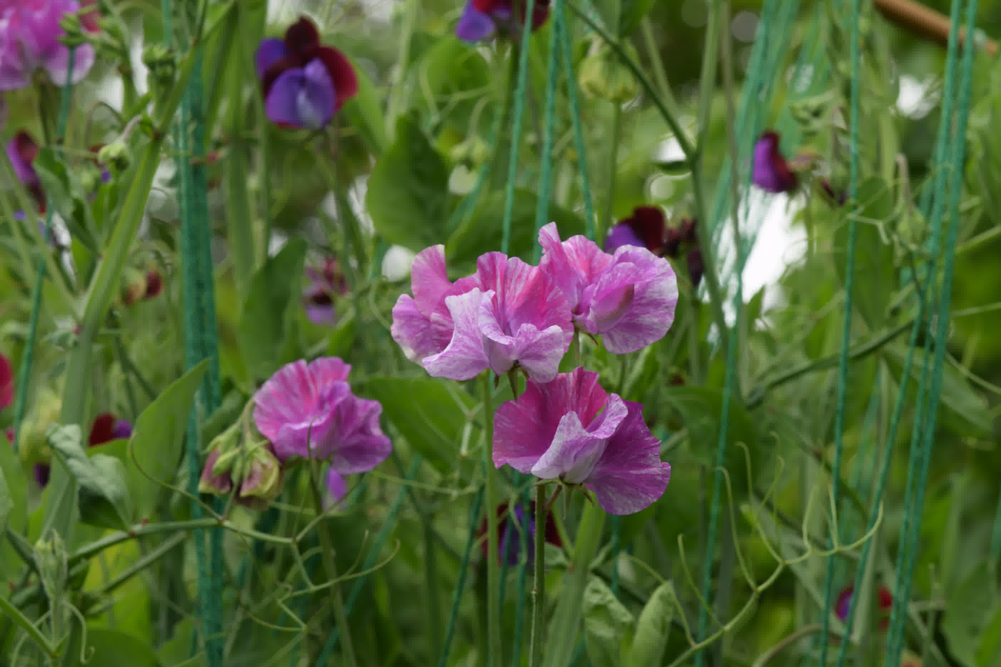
What's the span of the magenta flower seen at column 482, row 319 along its longest direction?
A. 43 millimetres
B. 20 millimetres
A
teleop here, will the pink flower cluster seen at column 537, row 347 fit between the pads at 50 millimetres open?
A. No
B. Yes
A
How far from the camera would you say the deep purple petal seen at column 630, row 467 is?
A. 87 millimetres
B. 743 millimetres
C. 363 millimetres
D. 178 millimetres
C
